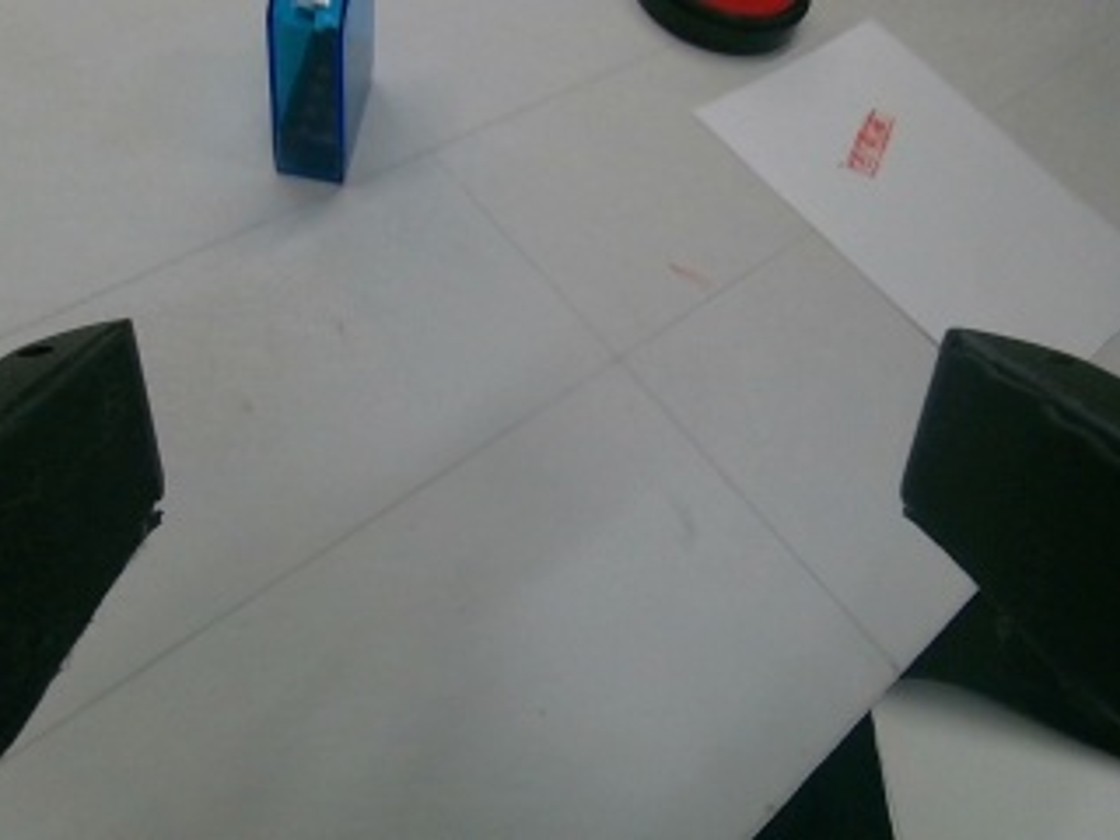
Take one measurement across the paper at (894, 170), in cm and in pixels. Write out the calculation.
Real size: about 14.5 cm
Edges: (779, 72), (1098, 345)
Size in the image = sqrt((1098 - 779)^2 + (345 - 72)^2) = 420 px
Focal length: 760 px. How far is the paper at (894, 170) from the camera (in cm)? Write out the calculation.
Depth = focal length * real size / size in the image = 760 * 14.5 / 420 = 26.2 cm
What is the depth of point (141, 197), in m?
0.216
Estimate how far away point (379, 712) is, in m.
0.163
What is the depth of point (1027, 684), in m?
0.212
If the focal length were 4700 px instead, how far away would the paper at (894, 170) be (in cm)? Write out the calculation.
Depth = focal length * real size / size in the image = 4700 * 14.5 / 420 = 162.3 cm
